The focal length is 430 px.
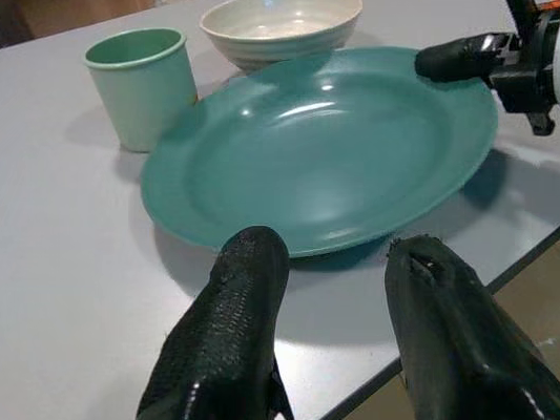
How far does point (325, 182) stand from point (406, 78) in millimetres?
113

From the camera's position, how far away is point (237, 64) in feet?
1.34

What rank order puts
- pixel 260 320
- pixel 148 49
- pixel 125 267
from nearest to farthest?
pixel 260 320 → pixel 125 267 → pixel 148 49

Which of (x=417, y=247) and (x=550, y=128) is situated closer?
(x=417, y=247)

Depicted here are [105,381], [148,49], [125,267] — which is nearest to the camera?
[105,381]

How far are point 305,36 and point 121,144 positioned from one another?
0.607ft

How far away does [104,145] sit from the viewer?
38.2 cm

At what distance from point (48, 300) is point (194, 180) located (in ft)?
0.39

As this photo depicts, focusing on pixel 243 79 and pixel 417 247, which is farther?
pixel 243 79

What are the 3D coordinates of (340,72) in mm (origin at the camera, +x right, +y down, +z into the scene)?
(52, -116, 362)

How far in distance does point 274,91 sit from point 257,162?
7.9 centimetres

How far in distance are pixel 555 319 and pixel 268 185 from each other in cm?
83.8

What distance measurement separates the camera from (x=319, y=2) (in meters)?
0.46

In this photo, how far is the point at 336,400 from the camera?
191mm

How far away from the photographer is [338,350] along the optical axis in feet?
0.69

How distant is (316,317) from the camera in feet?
0.74

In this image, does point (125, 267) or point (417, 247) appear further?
point (125, 267)

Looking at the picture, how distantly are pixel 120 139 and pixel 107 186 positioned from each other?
0.06 metres

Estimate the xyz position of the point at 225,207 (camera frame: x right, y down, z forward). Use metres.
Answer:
(-0.036, -0.002, 0.287)

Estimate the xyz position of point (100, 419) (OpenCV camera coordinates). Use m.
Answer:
(-0.084, 0.099, 0.203)

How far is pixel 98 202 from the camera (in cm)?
32.5

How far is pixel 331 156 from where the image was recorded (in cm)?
31.3

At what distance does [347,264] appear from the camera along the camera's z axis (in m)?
0.24
